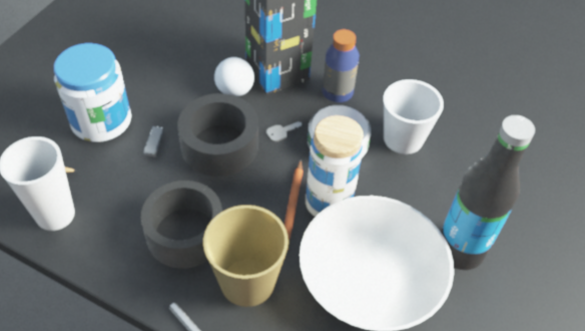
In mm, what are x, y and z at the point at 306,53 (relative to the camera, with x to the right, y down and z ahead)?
(20, -163, 943)

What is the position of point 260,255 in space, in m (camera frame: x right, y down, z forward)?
(-0.038, 0.108, 0.781)

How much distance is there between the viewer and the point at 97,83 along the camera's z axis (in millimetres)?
820

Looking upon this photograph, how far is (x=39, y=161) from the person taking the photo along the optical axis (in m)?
0.78

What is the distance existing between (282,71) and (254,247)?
294mm

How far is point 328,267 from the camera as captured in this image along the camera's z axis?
78.5 cm

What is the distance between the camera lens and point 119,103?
2.860 feet

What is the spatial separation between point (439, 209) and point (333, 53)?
0.26 m

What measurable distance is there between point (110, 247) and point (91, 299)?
6.7cm

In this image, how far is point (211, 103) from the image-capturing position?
0.89 metres

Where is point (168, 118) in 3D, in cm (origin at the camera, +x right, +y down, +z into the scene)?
(-18.0, -6.8, 93.3)

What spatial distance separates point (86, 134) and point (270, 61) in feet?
0.91

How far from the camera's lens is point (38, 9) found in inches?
98.65

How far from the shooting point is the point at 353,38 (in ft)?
2.93

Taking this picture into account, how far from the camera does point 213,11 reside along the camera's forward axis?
1.08 meters

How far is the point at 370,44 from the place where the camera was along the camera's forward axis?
104.5cm

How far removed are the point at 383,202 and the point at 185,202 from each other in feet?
0.82

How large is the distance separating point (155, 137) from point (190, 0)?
316 millimetres
